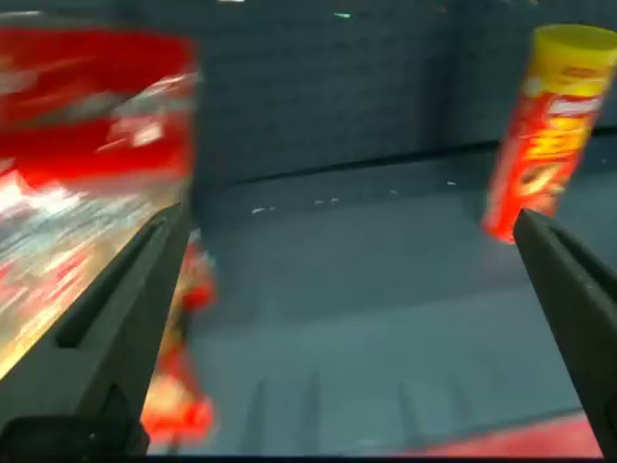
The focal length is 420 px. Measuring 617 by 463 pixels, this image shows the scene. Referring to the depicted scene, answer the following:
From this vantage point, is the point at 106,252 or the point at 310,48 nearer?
the point at 106,252

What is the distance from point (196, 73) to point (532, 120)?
0.291 m

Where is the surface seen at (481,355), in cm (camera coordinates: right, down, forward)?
(14.4, 10.3, 34.4)

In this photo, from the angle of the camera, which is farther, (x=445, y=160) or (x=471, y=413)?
(x=445, y=160)

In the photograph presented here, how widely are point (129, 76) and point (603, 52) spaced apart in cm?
36.7

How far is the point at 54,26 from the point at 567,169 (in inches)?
17.57

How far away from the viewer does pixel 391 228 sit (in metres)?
0.471

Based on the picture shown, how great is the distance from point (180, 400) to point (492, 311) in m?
0.274

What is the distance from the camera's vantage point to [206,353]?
35.9 cm

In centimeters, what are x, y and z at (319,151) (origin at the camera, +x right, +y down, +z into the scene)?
(1.3, -8.3, 44.3)

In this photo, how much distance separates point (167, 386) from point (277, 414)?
8.2 cm

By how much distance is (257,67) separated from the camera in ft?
1.258

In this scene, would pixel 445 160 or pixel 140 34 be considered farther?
pixel 445 160

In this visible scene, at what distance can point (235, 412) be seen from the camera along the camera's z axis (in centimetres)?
31.8

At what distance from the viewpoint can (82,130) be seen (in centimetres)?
34.2

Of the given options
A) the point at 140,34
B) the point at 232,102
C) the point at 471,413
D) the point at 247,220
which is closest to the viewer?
the point at 471,413

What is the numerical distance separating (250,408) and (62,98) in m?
0.284

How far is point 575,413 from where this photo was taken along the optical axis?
0.993ft

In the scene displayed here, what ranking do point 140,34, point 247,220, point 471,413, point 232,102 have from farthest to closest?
point 247,220
point 232,102
point 140,34
point 471,413

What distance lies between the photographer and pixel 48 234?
309mm

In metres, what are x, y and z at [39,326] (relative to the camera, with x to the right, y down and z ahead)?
(-0.185, 0.065, 0.297)

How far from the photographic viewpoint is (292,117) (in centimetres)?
41.7

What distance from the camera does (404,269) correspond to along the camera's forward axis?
0.423 metres
